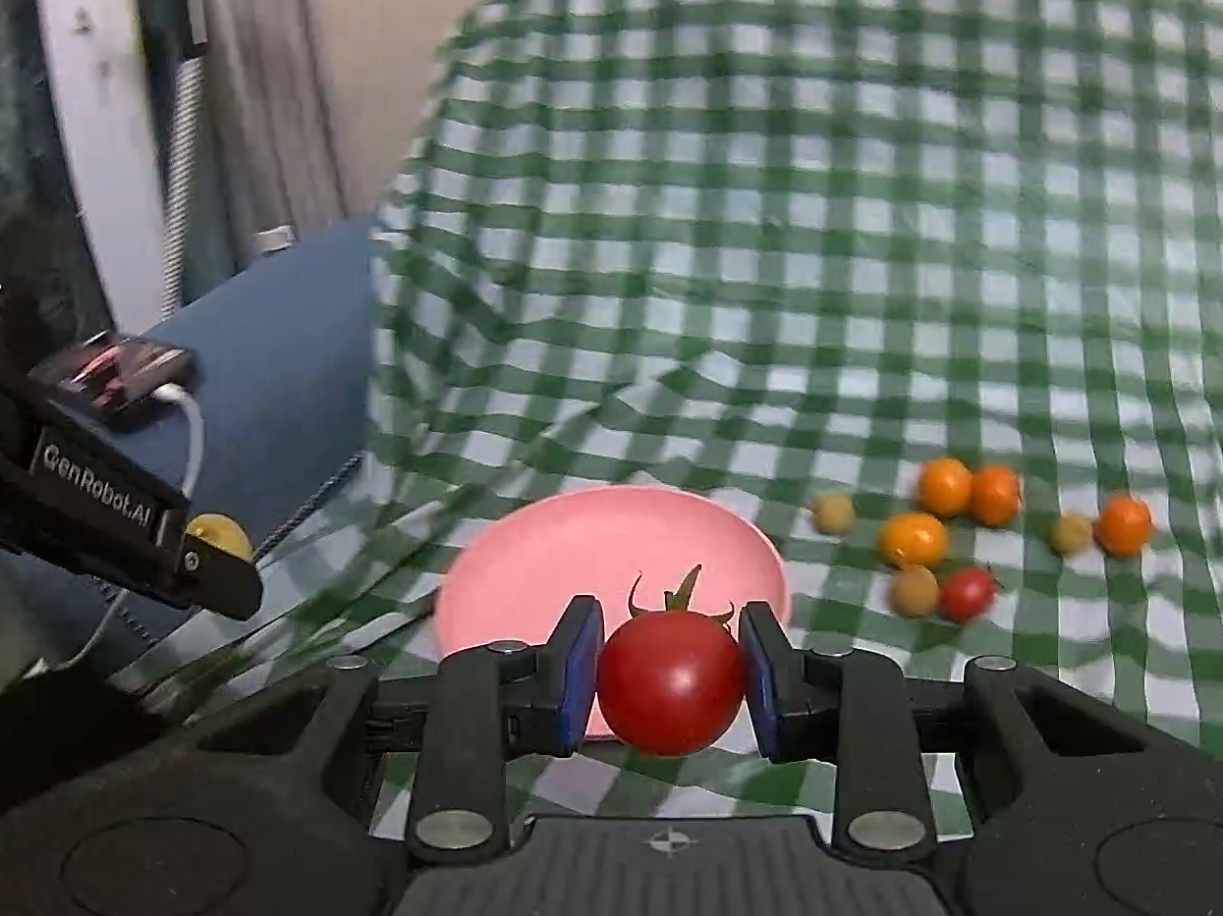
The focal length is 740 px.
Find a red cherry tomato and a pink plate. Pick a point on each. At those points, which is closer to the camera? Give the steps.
Red cherry tomato: pixel (972, 591), depth ≈ 38.3 cm
Pink plate: pixel (562, 547), depth ≈ 45.8 cm
Compare the depths: 38.3 < 45.8
Closer: red cherry tomato
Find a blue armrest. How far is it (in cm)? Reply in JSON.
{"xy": [284, 343], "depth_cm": 45.8}
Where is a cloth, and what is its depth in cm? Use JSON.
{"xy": [758, 214], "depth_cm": 66.5}
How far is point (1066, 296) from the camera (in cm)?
58.4
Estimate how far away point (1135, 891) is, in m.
0.042
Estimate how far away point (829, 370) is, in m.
0.622
